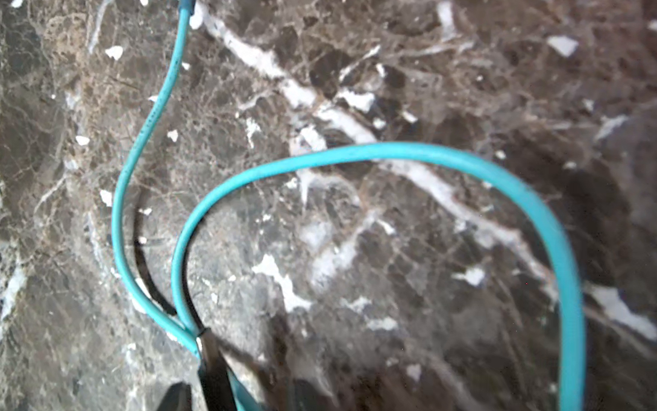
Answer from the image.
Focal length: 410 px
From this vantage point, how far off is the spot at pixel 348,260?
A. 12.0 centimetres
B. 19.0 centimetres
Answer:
A. 12.0 centimetres
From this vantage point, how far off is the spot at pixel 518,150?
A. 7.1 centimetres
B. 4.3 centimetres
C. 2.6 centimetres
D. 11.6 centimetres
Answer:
D. 11.6 centimetres
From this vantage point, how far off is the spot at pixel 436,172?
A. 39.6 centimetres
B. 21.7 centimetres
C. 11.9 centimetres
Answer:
C. 11.9 centimetres
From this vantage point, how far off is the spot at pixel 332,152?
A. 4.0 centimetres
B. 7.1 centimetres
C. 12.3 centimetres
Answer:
C. 12.3 centimetres
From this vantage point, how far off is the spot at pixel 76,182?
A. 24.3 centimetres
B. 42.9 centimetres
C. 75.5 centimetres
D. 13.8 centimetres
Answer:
D. 13.8 centimetres
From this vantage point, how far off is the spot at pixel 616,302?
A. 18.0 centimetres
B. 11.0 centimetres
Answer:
B. 11.0 centimetres
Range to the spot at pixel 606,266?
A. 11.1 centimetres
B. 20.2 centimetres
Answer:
A. 11.1 centimetres
